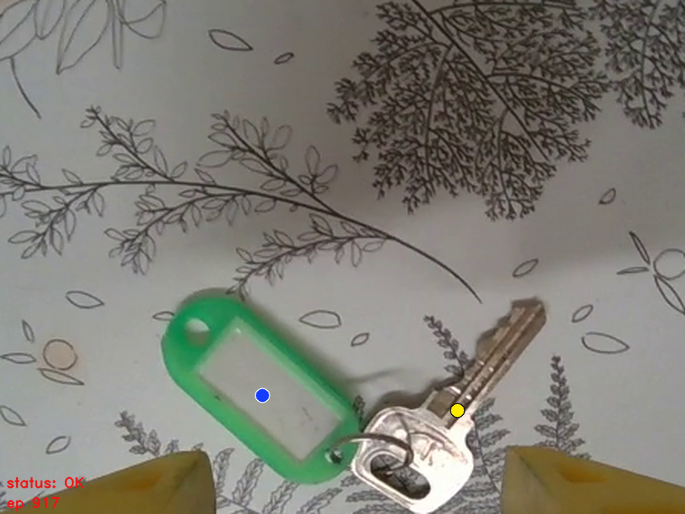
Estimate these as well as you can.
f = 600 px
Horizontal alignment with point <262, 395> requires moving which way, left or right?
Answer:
left
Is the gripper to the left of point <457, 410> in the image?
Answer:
yes
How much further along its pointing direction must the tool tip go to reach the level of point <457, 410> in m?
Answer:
0.032 m
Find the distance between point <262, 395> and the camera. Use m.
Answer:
0.131 m
